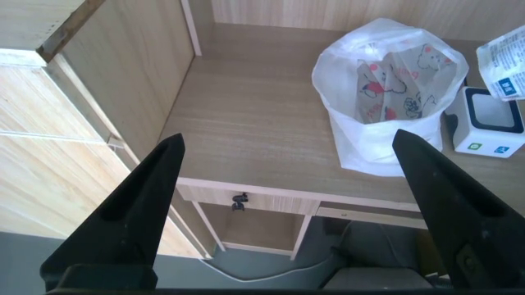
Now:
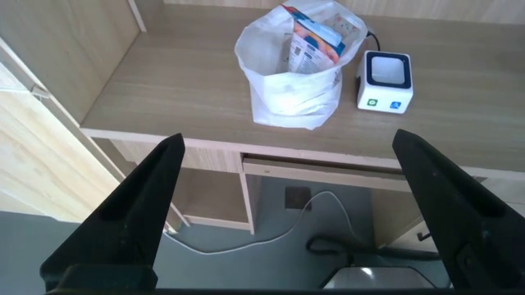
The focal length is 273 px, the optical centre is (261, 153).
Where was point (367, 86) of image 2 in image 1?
[472, 130]
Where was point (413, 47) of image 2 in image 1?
hidden
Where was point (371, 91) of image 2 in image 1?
[477, 135]
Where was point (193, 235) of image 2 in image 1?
[229, 261]
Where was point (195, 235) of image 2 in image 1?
[231, 261]
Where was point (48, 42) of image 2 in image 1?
[124, 84]
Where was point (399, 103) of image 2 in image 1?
[507, 148]
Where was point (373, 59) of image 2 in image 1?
[473, 97]
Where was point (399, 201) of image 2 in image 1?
hidden
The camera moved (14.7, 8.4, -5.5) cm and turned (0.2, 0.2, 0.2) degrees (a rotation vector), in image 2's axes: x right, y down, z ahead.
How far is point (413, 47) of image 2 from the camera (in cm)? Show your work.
Match in image 1: hidden, so can't triangulate
Depth ≈ 63.4 cm
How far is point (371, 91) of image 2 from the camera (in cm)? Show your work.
Match in image 1: (477, 135)
Lens distortion: small
Corrected for the turn = (477, 135) rotated by (-0.2, -0.2, -0.2) degrees = (475, 135)
Disparity in x = 475 - 371 = 104 px
Pixels from centre = 475 - 261 = 214 px
Depth = (focal length × move right - pixels from centre × move ahead) / disparity = (273 × 14.7 - 214 × (-5.5)) / 104 = (4013.1 - (-1177)) / 104 = 5190.1 / 104 = 49.9 cm
